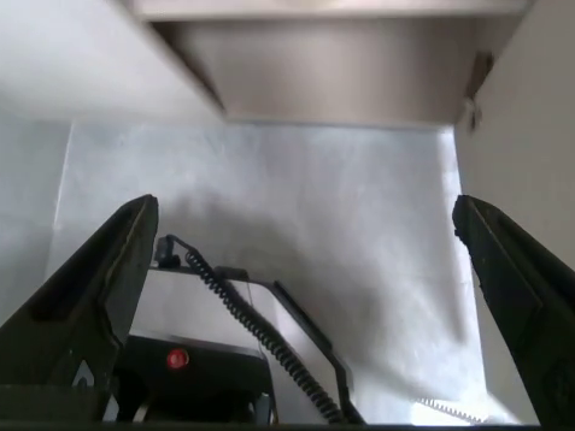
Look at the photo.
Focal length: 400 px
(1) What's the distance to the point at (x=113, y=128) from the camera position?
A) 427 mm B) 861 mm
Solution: B
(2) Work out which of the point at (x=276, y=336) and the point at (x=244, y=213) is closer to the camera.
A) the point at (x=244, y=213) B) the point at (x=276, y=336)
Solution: B
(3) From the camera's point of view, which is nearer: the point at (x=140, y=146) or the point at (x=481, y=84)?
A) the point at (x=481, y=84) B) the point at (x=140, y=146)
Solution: A
